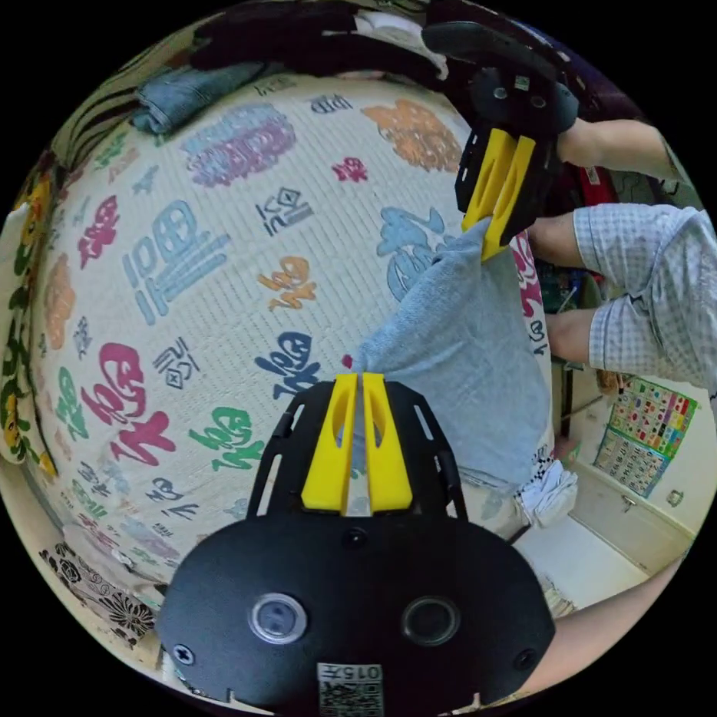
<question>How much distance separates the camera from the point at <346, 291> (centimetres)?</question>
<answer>I'd estimate 30.3 cm.</answer>
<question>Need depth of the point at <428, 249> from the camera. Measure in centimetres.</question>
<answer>The camera is 32.1 cm from the point at <428, 249>.</answer>
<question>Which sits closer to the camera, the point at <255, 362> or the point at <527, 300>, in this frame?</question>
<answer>It looks like the point at <255, 362> is nearer.</answer>
